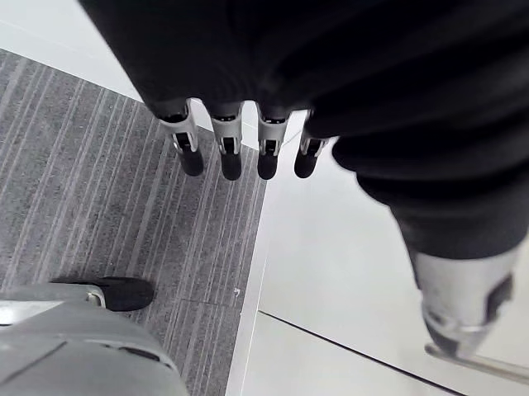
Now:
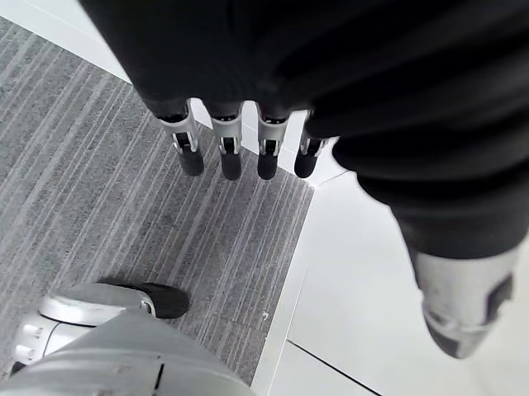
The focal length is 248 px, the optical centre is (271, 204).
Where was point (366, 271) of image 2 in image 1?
[318, 228]
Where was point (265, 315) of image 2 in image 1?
[237, 291]
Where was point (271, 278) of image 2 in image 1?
[238, 254]
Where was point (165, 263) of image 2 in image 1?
[121, 255]
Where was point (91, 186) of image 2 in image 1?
[24, 184]
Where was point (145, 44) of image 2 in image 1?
on the gripper
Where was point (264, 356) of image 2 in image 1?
[241, 331]
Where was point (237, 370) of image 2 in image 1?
[215, 348]
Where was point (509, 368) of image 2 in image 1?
hidden
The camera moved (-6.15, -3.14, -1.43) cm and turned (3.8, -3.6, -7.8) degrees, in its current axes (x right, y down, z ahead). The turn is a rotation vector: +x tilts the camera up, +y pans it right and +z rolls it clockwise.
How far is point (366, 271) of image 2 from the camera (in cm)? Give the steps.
Same point in image 1: (318, 228)
Lens distortion: small
With the camera's turn undone = (318, 228) rotated by (-3.8, 3.6, 7.8) degrees = (330, 253)
Shift in x = 330 - 366 = -36 px
Pixels from centre = 330 - 271 = 59 px
Depth = (focal length × move right - pixels from centre × move ahead) / shift = (248 × (-6.15) - 59 × (-1.43)) / (-36) = (-1525.2 - (-84.37)) / (-36) = -1440.83 / (-36) = 40.0 cm
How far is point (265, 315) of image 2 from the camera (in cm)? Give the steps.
Same point in image 1: (237, 291)
Lens distortion: small
With the camera's turn undone = (237, 291) rotated by (-3.8, 3.6, 7.8) degrees = (239, 305)
Shift in x = 239 - 265 = -26 px
Pixels from centre = 239 - 271 = -32 px
Depth = (focal length × move right - pixels from centre × move ahead) / shift = (248 × (-6.15) - (-32) × (-1.43)) / (-26) = (-1525.2 - 45.76) / (-26) = -1570.96 / (-26) = 60.4 cm
